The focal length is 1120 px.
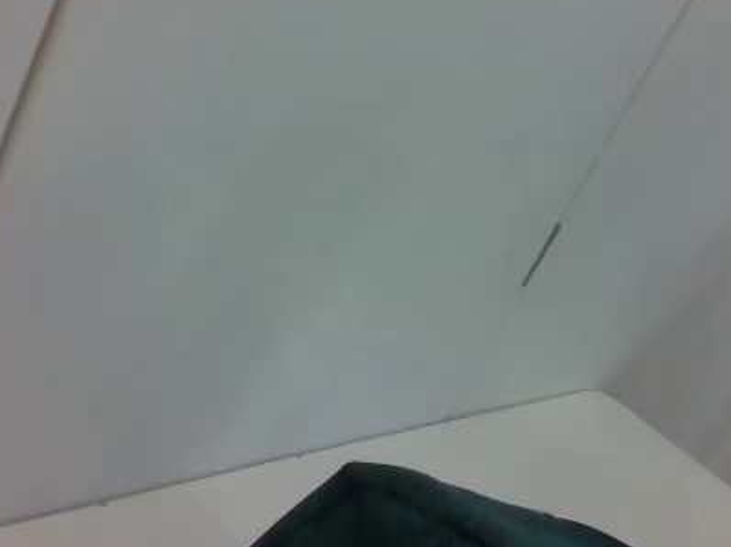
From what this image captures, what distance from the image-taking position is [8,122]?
12.90 inches

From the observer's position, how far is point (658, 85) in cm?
63.4

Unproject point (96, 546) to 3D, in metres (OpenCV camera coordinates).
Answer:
(-0.110, 0.111, 0.460)

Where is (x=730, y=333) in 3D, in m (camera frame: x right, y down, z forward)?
(0.350, 0.057, 1.085)

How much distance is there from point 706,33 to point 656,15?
0.233ft

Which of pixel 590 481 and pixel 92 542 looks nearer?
pixel 92 542

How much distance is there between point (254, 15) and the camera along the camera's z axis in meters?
0.374

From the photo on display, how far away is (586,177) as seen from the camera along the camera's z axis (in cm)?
63.9

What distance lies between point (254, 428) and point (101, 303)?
0.155 metres

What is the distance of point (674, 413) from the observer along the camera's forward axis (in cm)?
112.9

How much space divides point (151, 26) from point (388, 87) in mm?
131

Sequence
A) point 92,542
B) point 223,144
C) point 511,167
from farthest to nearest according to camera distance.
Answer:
1. point 511,167
2. point 92,542
3. point 223,144

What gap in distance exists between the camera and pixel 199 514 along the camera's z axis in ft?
1.671

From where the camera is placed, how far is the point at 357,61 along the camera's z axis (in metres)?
0.426

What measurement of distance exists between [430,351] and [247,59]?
0.285 metres

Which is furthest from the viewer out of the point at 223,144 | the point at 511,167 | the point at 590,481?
the point at 590,481

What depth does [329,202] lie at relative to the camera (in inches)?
18.49

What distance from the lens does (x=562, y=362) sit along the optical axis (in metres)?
0.798

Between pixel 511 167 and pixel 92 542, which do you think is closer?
pixel 92 542

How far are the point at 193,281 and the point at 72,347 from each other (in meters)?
0.054

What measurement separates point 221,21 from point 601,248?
1.353 feet

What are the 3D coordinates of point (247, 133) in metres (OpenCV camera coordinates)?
(-0.043, -0.051, 0.406)

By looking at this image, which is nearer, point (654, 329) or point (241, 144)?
point (241, 144)
